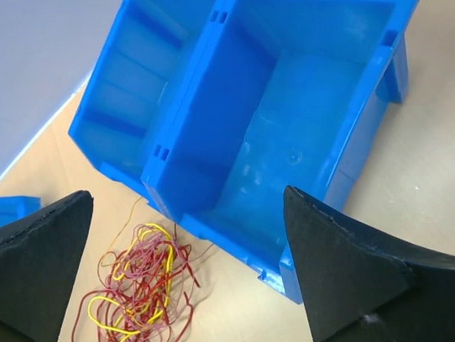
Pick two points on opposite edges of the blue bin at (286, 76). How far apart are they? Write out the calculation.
Real size ≈ 30.8 cm
Edge pixels: (116, 20), (369, 150)
Size in the image = √((369 - 116)² + (150 - 20)²) = 284 px
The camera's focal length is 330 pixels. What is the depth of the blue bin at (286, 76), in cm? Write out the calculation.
Distance from the camera = focal length × real size / size in the image = 330 × 30.8 / 284 = 35.8 cm
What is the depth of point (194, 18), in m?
0.40
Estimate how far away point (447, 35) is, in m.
0.30
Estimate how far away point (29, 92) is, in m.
0.58
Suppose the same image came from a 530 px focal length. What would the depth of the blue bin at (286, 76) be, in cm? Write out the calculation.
Distance from the camera = focal length × real size / size in the image = 530 × 30.8 / 284 = 57.5 cm
